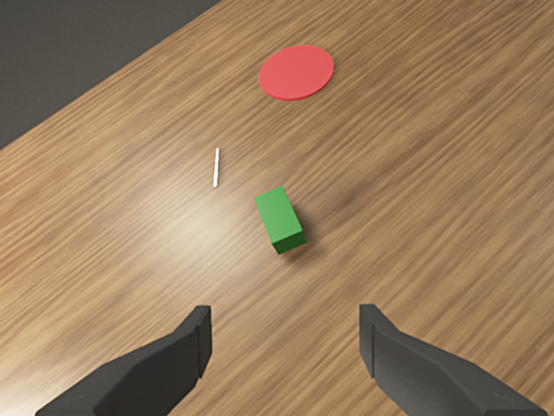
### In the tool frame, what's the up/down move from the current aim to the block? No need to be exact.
0.03 meters up.

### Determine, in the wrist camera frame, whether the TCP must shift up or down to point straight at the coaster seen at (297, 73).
Up.

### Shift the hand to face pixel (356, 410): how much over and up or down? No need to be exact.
0.05 meters to the right, then 0.11 meters down.

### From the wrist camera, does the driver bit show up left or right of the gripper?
Left.

